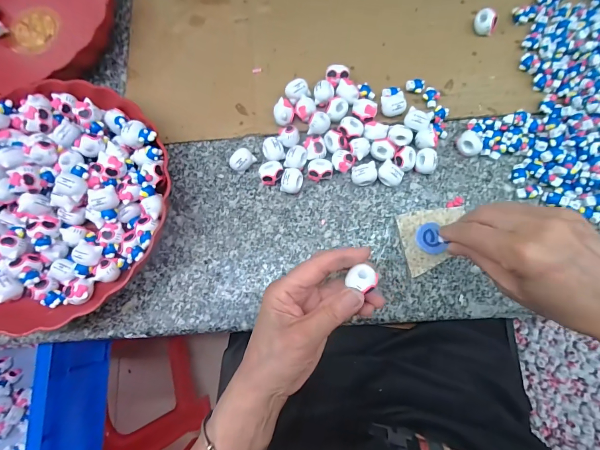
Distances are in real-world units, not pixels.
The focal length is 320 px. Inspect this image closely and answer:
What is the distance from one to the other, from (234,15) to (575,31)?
1.293 ft

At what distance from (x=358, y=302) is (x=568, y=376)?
3.314 ft

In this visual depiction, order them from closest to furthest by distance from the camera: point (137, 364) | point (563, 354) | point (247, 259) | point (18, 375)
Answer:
point (247, 259) < point (18, 375) < point (563, 354) < point (137, 364)

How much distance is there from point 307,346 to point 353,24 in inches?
14.41

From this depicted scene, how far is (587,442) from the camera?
824 millimetres

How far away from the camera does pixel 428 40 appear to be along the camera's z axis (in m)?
0.372

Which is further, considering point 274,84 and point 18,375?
point 18,375

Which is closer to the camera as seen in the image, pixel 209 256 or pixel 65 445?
pixel 209 256

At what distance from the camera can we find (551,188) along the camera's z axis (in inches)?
12.94

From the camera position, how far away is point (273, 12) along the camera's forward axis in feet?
1.291

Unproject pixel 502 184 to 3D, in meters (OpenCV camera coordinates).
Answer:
(0.213, -0.043, 0.337)

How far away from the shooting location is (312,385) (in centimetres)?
37.9

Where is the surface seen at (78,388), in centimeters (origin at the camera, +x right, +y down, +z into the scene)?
(-32.9, 24.3, 47.4)

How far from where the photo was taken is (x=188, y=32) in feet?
1.269

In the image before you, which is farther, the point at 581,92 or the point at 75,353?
the point at 75,353

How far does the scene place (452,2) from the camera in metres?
0.385

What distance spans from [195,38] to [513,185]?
39.8 centimetres

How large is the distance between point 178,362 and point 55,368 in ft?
1.398

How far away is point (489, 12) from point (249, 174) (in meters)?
0.323

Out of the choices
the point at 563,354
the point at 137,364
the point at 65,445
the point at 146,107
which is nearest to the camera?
the point at 146,107

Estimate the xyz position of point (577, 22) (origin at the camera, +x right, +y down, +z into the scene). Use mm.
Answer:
(316, -230, 364)

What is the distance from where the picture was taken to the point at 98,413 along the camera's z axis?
518 mm

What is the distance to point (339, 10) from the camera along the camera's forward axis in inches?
15.23
